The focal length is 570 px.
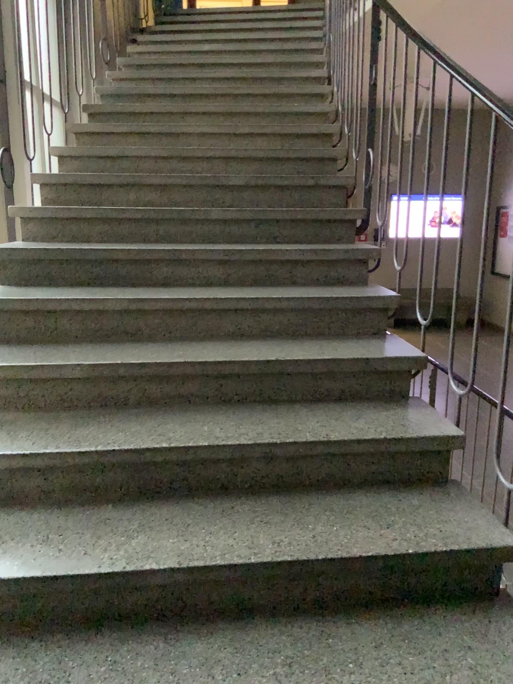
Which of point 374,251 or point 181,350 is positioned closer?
point 181,350

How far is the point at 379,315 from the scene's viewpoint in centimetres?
217

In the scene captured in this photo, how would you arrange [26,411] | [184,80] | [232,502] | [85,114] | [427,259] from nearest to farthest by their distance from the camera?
[232,502] < [26,411] < [427,259] < [85,114] < [184,80]

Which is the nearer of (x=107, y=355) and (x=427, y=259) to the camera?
(x=107, y=355)

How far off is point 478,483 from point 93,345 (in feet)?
4.30

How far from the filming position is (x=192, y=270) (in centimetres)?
239

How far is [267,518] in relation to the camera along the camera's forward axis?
1.46m

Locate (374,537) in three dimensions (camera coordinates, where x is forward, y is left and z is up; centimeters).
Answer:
(137, -29, -49)

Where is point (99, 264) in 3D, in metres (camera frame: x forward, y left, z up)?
(2.37, 0.65, 0.29)

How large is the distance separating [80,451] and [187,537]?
0.38 meters

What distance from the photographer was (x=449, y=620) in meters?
1.32

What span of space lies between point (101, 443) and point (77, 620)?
0.44 metres

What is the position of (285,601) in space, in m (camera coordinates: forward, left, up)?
(1.34, -0.07, -0.63)

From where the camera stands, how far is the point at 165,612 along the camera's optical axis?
132 centimetres

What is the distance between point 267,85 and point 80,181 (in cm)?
180

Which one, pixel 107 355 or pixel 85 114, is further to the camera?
pixel 85 114

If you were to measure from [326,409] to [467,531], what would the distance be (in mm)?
574

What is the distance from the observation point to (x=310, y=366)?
1862mm

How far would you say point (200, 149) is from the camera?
10.5ft

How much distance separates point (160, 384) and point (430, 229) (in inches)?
41.7

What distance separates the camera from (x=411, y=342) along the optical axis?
6.88ft

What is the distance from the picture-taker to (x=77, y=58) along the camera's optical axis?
3541 mm

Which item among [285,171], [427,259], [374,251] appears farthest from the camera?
[285,171]
